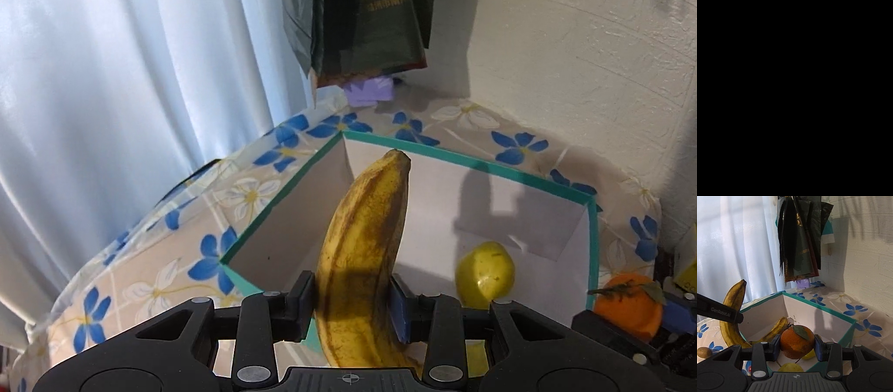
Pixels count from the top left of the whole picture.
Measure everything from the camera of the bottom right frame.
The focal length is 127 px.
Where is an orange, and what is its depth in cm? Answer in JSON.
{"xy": [796, 342], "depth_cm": 11.1}
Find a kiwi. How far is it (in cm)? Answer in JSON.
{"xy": [704, 352], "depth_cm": 32.1}
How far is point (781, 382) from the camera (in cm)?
5.0
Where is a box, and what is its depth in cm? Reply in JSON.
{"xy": [820, 308], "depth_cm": 34.2}
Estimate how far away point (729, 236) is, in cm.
49.5
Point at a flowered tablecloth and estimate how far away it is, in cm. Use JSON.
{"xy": [871, 315], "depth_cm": 42.4}
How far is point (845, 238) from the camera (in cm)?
46.8
